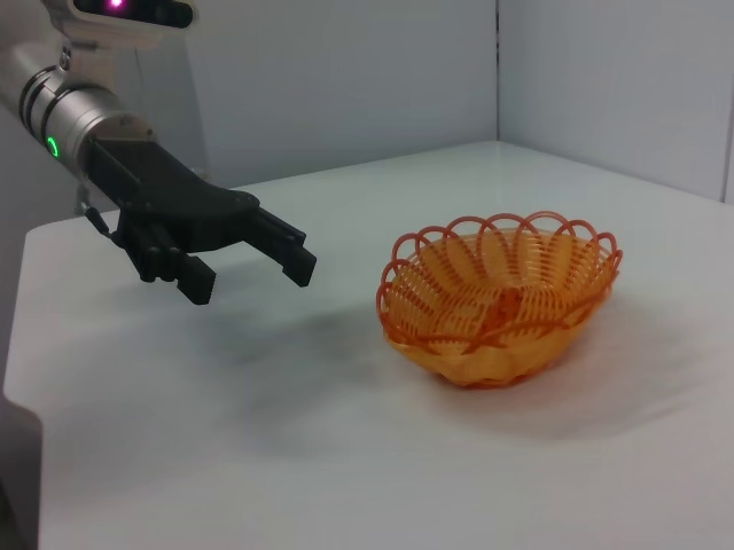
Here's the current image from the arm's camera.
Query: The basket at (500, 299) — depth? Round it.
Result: 46 cm
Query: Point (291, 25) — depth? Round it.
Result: 91 cm
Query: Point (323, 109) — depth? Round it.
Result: 96 cm
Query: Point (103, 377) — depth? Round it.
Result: 45 cm
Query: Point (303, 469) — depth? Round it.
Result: 34 cm
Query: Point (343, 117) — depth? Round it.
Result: 97 cm
